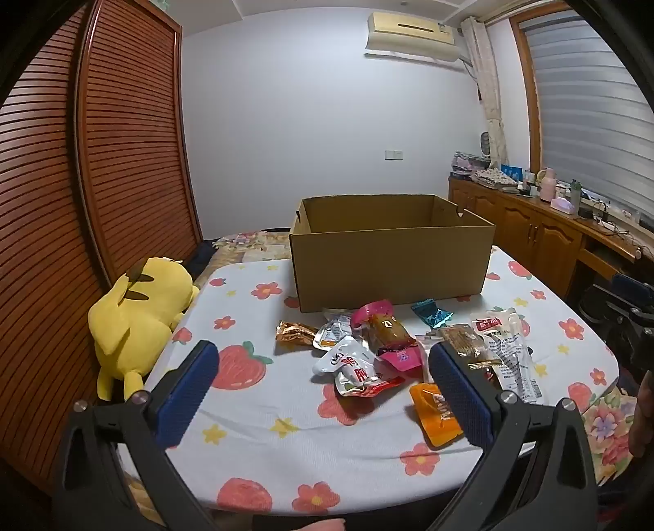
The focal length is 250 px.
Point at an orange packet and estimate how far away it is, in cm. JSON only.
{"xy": [439, 422], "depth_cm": 18.1}
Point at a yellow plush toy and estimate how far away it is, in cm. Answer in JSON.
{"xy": [133, 321], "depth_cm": 49.5}
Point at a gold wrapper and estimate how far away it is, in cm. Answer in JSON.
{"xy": [289, 332], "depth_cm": 30.2}
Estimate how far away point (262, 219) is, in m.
2.234
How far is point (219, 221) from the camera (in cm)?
219.6
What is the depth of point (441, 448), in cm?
16.6
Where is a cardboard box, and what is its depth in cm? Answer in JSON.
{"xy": [359, 249], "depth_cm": 32.2}
